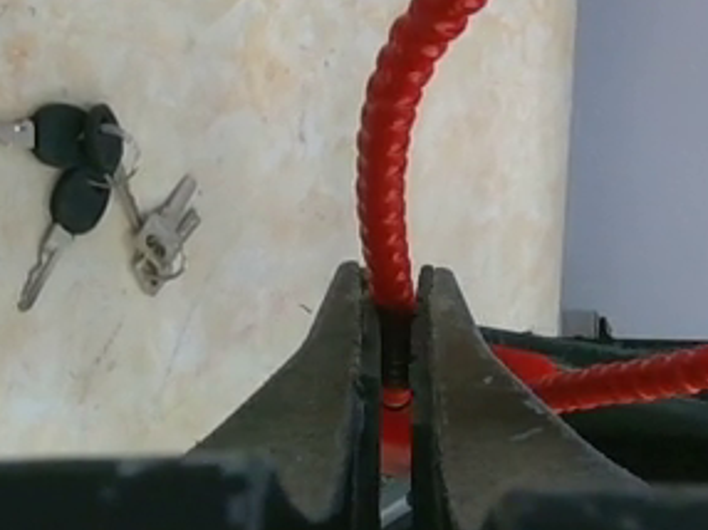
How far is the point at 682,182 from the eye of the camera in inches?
29.67

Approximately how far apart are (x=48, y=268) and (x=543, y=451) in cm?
28.7

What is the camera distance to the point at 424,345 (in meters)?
0.110

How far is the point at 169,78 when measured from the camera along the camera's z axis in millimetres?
378

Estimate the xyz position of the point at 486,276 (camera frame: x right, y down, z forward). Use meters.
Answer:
(0.089, 0.007, 0.649)

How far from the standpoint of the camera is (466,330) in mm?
115

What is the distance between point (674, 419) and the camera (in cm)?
19.9

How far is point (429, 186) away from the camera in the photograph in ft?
1.866

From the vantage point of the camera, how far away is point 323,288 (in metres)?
0.488

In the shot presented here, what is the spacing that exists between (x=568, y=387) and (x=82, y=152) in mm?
233

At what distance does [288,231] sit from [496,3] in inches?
9.95

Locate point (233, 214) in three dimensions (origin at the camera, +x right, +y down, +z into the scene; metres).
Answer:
(-0.052, -0.023, 0.424)

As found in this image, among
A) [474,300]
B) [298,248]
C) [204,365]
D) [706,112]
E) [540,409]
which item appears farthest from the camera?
[706,112]

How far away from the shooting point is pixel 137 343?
38.5 centimetres

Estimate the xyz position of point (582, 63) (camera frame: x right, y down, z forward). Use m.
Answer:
(0.189, -0.166, 0.780)

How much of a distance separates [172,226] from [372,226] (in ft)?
0.887

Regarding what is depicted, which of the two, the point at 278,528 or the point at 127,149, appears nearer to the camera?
the point at 278,528

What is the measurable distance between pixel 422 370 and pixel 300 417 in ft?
0.060

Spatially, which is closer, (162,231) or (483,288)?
(162,231)

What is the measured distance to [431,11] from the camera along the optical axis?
0.347 ft

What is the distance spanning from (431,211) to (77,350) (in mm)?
268

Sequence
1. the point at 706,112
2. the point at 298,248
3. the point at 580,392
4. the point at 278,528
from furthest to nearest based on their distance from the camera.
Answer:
1. the point at 706,112
2. the point at 298,248
3. the point at 580,392
4. the point at 278,528

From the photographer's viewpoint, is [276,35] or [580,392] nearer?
[580,392]
